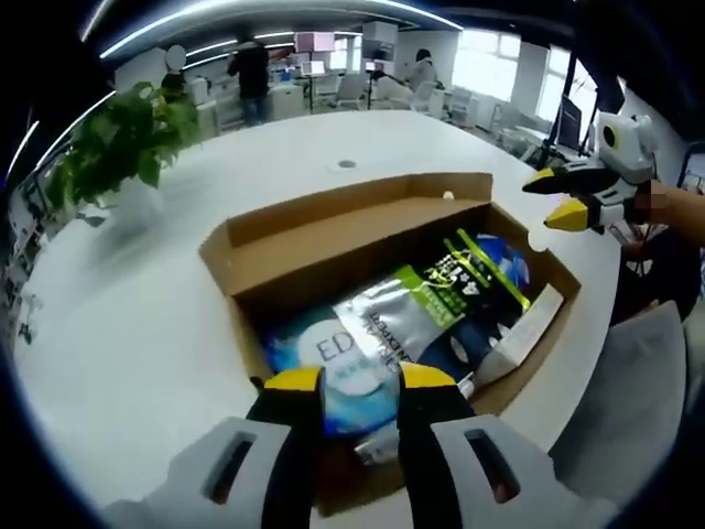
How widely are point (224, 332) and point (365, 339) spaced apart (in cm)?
15.4

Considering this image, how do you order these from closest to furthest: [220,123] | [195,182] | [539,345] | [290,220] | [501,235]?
[539,345] < [501,235] < [290,220] < [195,182] < [220,123]

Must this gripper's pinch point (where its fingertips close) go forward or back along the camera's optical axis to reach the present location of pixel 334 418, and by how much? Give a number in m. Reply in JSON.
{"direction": "forward", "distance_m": 0.021}

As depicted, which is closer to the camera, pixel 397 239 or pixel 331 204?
pixel 397 239

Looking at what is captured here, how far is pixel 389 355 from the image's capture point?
0.176m

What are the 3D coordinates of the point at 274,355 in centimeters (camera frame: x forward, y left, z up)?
(16.8, 7.0, -7.5)

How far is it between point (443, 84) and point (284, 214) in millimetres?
5172

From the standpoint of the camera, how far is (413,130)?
0.739m

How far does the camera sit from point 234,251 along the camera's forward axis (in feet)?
0.821

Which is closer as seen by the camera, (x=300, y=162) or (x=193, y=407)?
(x=193, y=407)

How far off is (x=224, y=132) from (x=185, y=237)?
2.839 m

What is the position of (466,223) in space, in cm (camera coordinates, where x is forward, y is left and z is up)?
(24.2, -11.8, 4.5)

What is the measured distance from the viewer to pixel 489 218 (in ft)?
0.829

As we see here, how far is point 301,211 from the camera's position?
0.301 m

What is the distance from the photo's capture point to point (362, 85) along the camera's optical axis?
2.324 m

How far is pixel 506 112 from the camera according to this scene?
3.152m

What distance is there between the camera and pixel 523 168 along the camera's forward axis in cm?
62.9

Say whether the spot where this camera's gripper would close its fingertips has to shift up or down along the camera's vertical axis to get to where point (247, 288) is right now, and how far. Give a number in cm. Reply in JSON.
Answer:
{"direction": "up", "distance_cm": 3.3}

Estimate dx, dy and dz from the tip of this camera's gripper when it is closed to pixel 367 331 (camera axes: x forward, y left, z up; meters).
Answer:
(0.064, -0.008, -0.006)

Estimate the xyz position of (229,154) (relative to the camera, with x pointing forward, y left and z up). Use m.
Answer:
(0.548, 0.384, 0.315)

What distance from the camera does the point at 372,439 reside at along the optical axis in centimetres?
13.4

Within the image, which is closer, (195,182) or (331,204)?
(331,204)

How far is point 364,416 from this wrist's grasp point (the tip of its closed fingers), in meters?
0.072

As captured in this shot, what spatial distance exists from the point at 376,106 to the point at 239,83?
1893 mm

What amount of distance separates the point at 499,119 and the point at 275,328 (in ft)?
16.659

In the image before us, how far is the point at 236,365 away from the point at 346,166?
1.411 ft

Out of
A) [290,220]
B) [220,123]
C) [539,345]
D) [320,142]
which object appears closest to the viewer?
[539,345]
